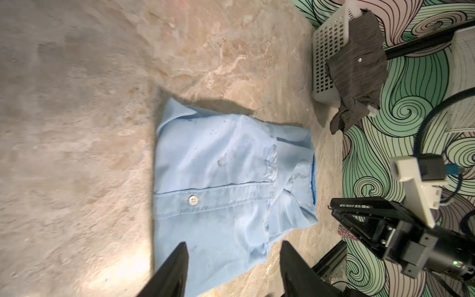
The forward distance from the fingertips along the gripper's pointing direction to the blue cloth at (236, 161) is 180mm.
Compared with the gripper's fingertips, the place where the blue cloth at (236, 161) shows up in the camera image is higher.
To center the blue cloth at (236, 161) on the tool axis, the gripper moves 7mm to the right and 49mm down.
